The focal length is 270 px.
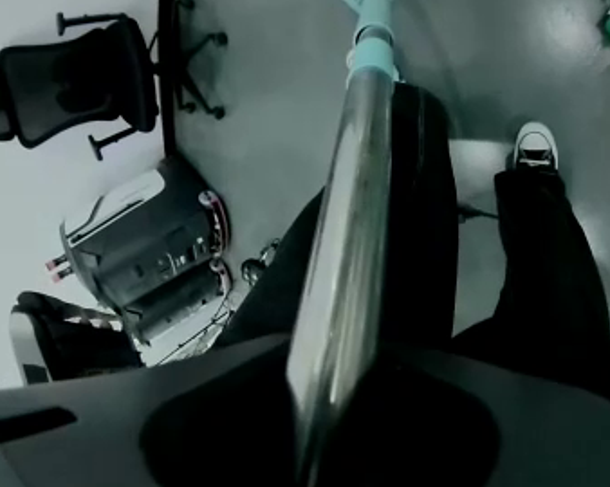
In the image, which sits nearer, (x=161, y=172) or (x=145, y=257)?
(x=145, y=257)

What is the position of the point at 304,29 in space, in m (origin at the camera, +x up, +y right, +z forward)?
(0.742, -0.016, 0.775)

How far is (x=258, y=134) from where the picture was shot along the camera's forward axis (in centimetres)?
124.7

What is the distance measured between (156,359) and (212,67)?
260.0 centimetres

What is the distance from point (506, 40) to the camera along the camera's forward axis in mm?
423

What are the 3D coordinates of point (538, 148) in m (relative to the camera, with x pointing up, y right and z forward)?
(0.199, 0.533, 0.469)

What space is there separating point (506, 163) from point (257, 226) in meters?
1.420

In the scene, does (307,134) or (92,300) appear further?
(92,300)

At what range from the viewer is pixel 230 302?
9.399ft

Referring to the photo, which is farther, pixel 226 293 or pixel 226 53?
pixel 226 293

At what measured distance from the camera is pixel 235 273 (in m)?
2.488

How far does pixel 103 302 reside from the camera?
5.337 ft

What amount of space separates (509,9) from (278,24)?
79.6 cm

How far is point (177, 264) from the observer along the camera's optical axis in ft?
6.447

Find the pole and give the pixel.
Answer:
(345, 219)

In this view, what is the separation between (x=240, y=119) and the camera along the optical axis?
1.291 metres

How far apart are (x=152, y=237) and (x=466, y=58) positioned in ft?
6.232

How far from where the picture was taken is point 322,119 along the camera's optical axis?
37.12 inches
